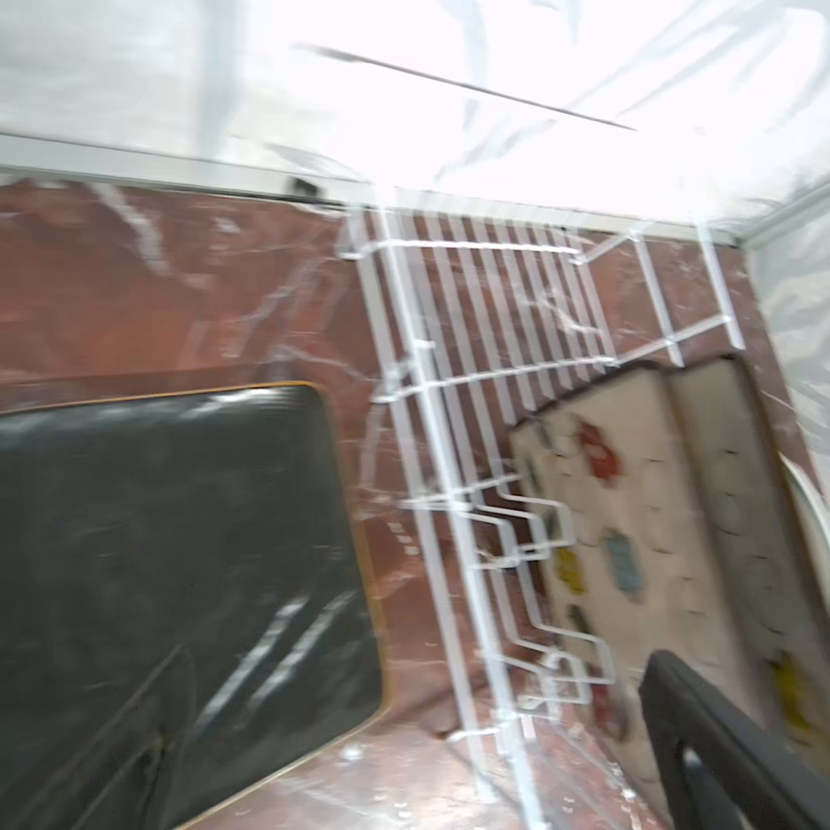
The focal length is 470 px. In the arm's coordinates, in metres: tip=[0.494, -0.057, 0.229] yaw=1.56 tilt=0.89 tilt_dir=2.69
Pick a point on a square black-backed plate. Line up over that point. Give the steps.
Square black-backed plate: pixel (138, 528)
Where the gripper would land: (240, 614)
Error right in the image ≈ -0.057 m
Error up in the image ≈ 0.043 m
Image right, in the arm's axes = (cos(yaw), sin(yaw)) = (cos(1.56), sin(1.56)) = (0.011, 1.000)
Image up, in the arm's axes = (-sin(yaw), cos(yaw)) = (-1.000, 0.011)
Move = error right · image right + error up · image up = -0.057 · (0.011, 1.000) + 0.043 · (-1.000, 0.011) = (-0.044, -0.057) m
New position = tip + move = (0.494, -0.057) + (-0.044, -0.057) = (0.450, -0.114) m
Distance to move = √((-0.044)² + (-0.057)²) = 0.072 m
Already lined up (within 0.02 m)? 0.072 ≥ 0.02, so no
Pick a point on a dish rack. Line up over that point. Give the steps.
Dish rack: pixel (480, 292)
Where the gripper would land: (240, 614)
Error right in the image ≈ 0.187 m
Error up in the image ≈ 0.252 m
Image right, in the arm's axes = (cos(yaw), sin(yaw)) = (cos(1.56), sin(1.56)) = (0.011, 1.000)
Image up, in the arm's axes = (-sin(yaw), cos(yaw)) = (-1.000, 0.011)
Move = error right · image right + error up · image up = 0.187 · (0.011, 1.000) + 0.252 · (-1.000, 0.011) = (-0.250, 0.190) m
New position = tip + move = (0.494, -0.057) + (-0.250, 0.190) = (0.244, 0.133) m
Distance to move = √((-0.250)² + 0.190²) = 0.314 m
Already lined up (within 0.02 m)? 0.314 ≥ 0.02, so no
